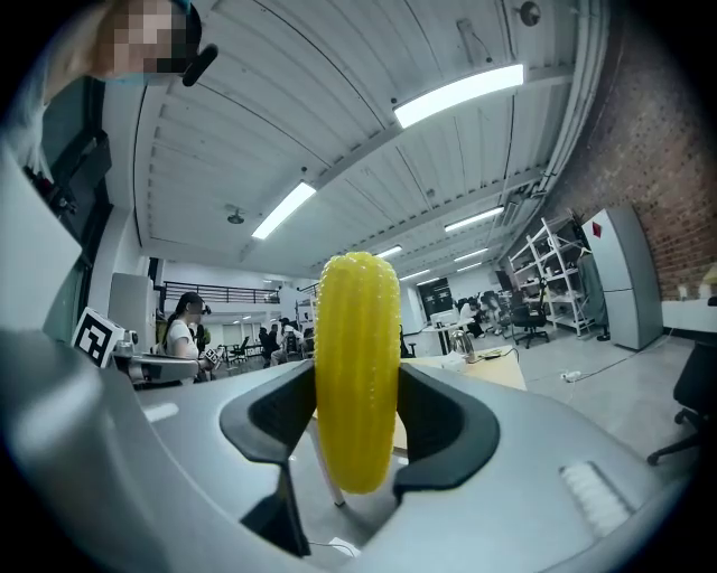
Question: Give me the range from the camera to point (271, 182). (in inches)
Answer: 67.9 in or so.

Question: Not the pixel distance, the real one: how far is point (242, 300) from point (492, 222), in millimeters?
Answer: I get 7501 mm.

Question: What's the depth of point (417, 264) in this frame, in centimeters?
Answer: Around 526.7 cm.

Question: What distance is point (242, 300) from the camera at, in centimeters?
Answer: 466.5 cm, roughly.

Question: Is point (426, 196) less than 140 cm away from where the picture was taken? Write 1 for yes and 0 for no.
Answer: 0

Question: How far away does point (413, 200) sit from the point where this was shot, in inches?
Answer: It's roughly 101.6 in from the lens.

